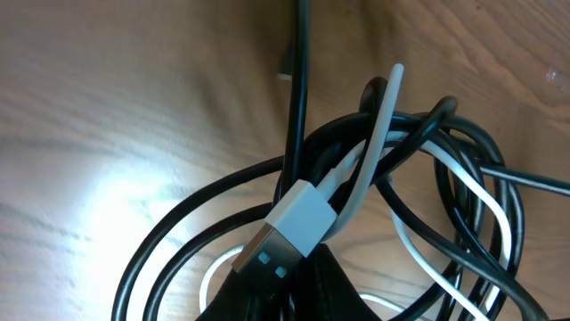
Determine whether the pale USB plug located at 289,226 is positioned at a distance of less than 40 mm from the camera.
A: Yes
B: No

B

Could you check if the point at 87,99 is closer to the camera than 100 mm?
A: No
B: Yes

A

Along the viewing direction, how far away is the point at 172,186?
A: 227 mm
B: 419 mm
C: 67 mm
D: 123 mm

A

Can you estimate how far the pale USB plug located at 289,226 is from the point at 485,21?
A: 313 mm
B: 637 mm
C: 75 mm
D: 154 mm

A

